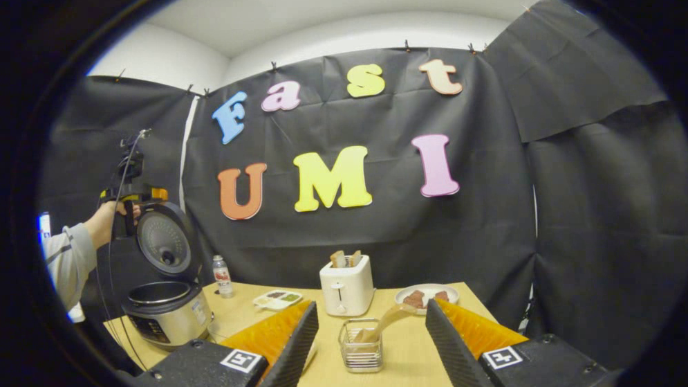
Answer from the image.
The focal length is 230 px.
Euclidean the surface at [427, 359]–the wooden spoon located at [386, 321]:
171 mm
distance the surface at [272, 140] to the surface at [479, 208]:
1069 mm
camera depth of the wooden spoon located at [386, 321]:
294 mm
